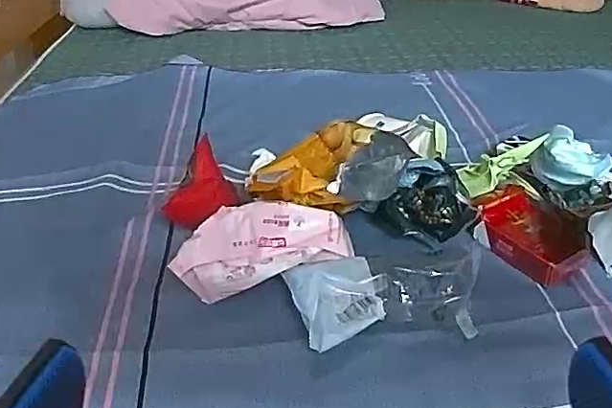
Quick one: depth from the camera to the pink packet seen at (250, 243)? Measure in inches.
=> I'd say 15.8 inches.
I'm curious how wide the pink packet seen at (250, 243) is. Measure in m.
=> That'd be about 0.054 metres.
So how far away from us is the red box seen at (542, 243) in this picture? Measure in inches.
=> The red box seen at (542, 243) sits about 17.2 inches away.
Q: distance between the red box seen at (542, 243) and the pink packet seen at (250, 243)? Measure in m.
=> 0.224 metres or so.
